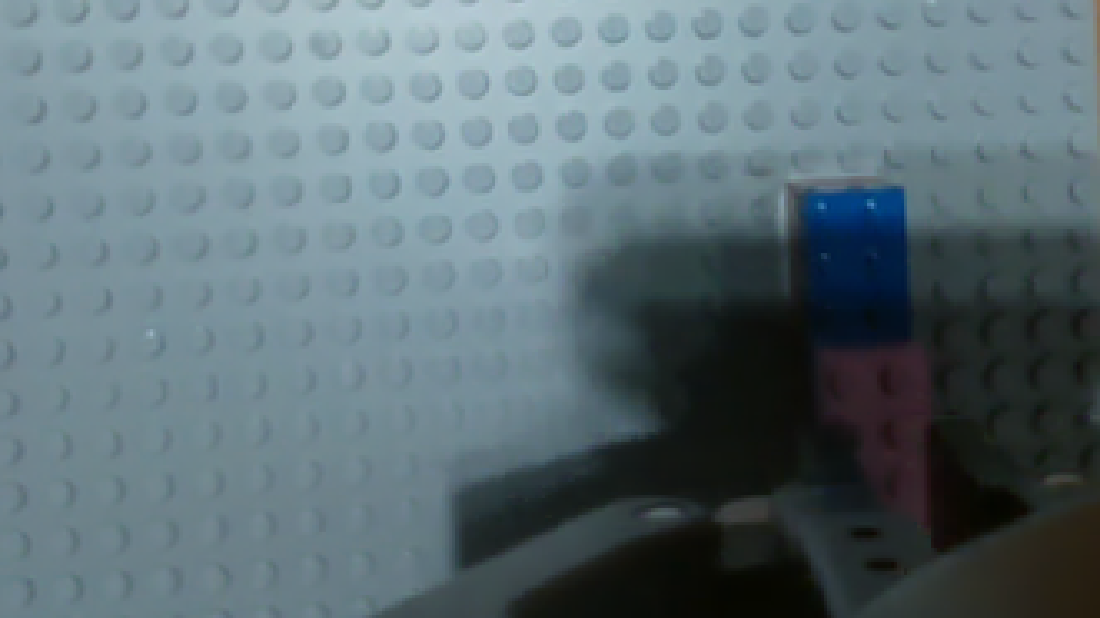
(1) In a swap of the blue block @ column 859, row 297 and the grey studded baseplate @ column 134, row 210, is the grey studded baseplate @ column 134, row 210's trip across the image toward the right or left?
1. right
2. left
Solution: 1.
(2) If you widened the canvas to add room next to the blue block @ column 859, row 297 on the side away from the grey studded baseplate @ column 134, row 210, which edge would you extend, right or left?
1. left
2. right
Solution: 2.
